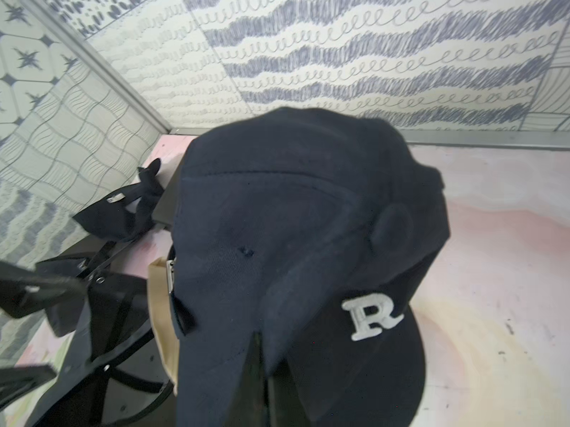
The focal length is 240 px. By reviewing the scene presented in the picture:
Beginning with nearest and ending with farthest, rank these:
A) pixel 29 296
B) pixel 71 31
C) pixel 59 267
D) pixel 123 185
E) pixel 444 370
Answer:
pixel 29 296 → pixel 444 370 → pixel 59 267 → pixel 71 31 → pixel 123 185

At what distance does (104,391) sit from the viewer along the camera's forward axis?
334 mm

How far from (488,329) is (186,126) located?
2.417 feet

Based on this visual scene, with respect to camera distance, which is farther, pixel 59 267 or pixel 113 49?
pixel 113 49

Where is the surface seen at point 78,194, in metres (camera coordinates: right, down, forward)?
(-0.552, -0.048, 0.585)

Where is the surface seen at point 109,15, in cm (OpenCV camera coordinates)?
(-33.8, -35.6, 42.1)

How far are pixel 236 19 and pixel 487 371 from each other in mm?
474

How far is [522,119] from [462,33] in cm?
13.2

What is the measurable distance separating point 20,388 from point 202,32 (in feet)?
1.483

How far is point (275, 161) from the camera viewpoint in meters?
0.095

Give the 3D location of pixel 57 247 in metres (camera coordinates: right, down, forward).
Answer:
(-0.592, 0.083, 0.566)

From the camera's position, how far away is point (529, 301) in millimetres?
244

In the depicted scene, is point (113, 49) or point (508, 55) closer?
point (508, 55)

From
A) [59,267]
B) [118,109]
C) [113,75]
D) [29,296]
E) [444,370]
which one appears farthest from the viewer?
[118,109]

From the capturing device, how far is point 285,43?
33.7cm

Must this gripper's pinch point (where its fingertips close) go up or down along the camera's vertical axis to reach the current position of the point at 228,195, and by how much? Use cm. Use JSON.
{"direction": "up", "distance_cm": 5.6}

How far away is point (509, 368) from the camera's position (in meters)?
0.230

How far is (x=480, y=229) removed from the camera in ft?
0.923

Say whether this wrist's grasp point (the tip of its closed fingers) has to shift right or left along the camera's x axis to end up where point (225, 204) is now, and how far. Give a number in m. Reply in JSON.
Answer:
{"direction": "left", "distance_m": 0.017}

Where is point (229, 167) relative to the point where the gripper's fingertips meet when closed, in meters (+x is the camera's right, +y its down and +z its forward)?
(-0.016, -0.068, 0.008)

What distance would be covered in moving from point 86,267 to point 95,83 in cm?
44.4

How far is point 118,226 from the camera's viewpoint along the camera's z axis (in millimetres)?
493

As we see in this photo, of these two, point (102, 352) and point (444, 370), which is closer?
point (444, 370)

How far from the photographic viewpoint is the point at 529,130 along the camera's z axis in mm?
322

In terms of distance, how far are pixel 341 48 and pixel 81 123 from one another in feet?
2.126

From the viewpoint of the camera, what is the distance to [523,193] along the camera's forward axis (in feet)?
0.923

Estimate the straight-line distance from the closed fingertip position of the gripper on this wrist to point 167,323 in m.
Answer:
0.260
